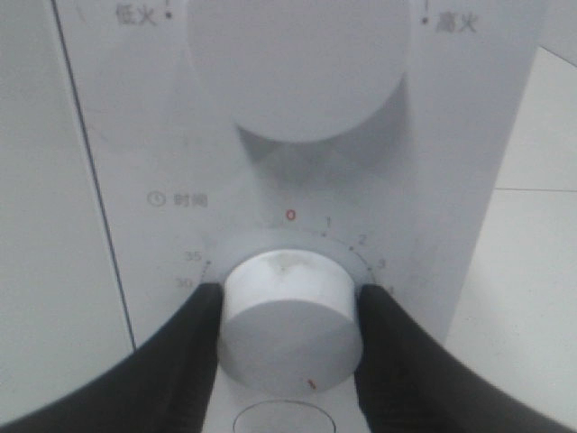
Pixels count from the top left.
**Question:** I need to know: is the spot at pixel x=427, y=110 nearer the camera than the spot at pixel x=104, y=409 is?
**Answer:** no

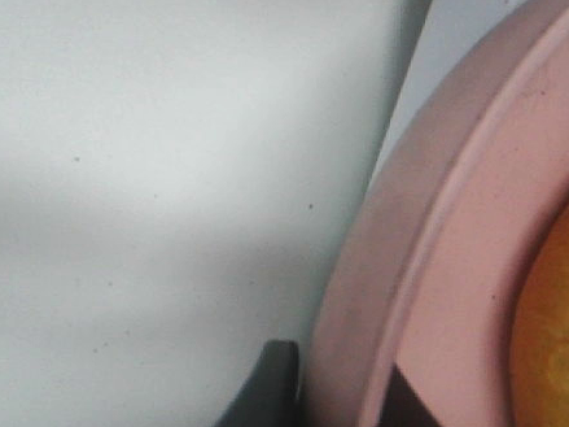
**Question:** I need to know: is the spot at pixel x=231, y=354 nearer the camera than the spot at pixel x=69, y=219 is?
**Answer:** no

